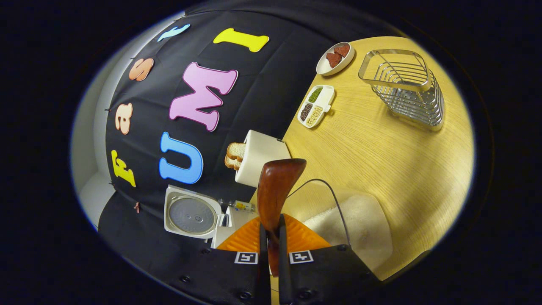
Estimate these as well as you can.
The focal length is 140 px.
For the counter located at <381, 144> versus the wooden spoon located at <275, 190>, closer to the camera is the wooden spoon.
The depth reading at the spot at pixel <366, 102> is 20.6 cm.
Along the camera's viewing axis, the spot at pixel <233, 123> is 64.1 cm out.
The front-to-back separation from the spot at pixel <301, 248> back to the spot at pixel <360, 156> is 13.0 cm.
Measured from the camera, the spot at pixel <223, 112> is 60.8 cm away.
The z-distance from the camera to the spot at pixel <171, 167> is 69.2 cm.
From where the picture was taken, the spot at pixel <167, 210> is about 35.4 cm away.
